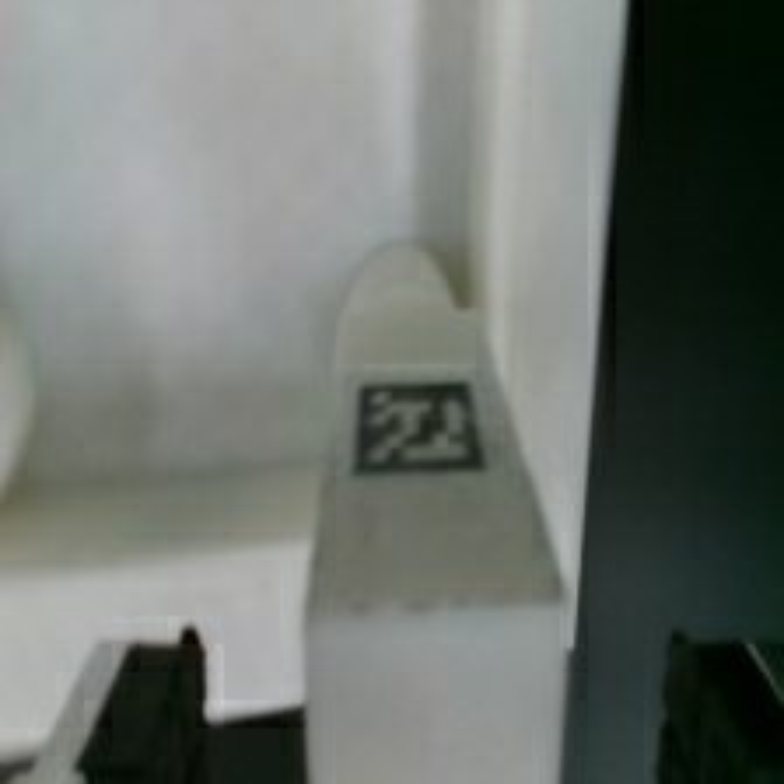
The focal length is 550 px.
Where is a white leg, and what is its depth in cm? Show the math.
Pixel: (439, 526)
Edges: (320, 512), (540, 512)
Span in the image = 540 - 320 = 220 px
True span ≈ 3.2 cm
Depth = focal length · true span / span in the image = 550 · 3.2 / 220 = 8.0 cm
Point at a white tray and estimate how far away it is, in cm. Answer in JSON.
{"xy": [141, 316], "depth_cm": 14.8}
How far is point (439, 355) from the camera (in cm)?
10.9
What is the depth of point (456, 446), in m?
0.089
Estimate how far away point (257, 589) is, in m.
0.138
